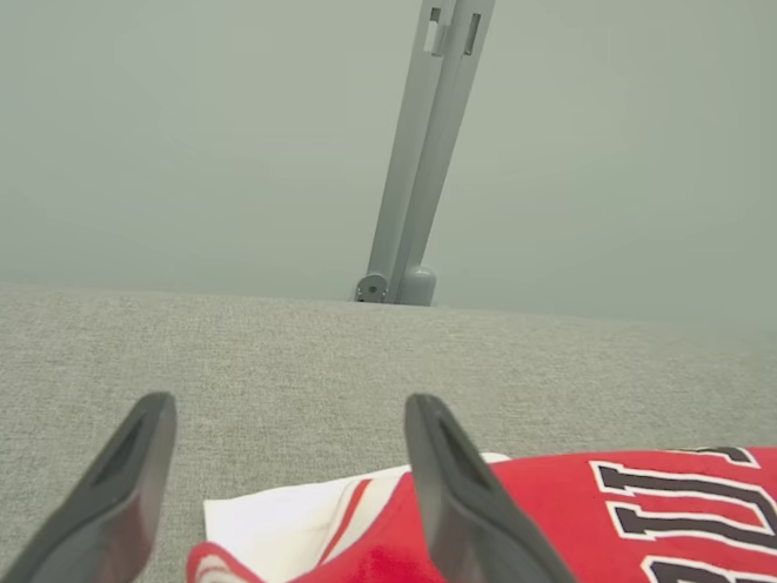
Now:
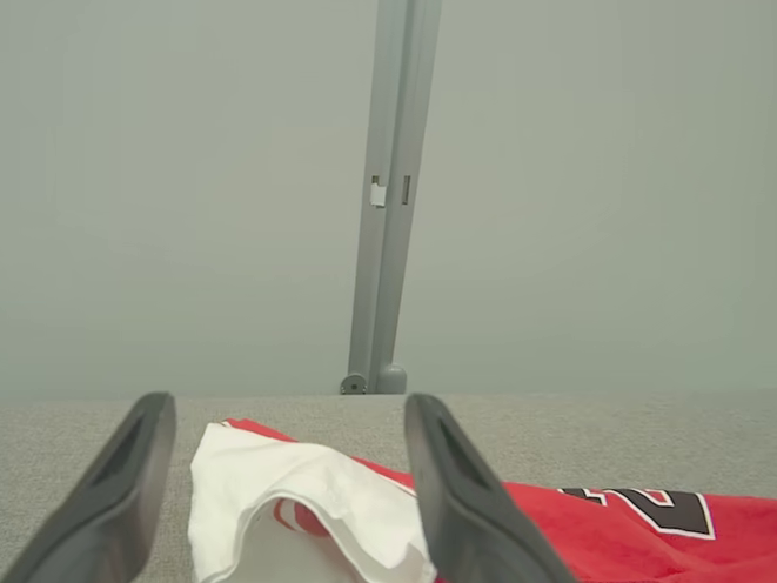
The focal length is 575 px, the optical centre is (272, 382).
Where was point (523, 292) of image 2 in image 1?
[592, 188]
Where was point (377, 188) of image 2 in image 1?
[436, 28]
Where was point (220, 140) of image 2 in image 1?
out of view
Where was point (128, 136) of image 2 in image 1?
out of view
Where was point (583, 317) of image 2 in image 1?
[656, 227]
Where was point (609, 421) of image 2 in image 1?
[737, 370]
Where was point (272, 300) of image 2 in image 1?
[283, 172]
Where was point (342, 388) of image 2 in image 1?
[359, 290]
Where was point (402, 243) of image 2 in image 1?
[456, 110]
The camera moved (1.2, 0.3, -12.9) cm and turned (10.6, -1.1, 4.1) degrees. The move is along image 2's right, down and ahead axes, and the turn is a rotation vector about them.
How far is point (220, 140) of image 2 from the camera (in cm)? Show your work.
In image 1: out of view, so can't triangulate
Depth by eye ≈ 65.2 cm
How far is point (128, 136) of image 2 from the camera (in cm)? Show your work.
In image 1: out of view, so can't triangulate
Depth by eye ≈ 64.2 cm
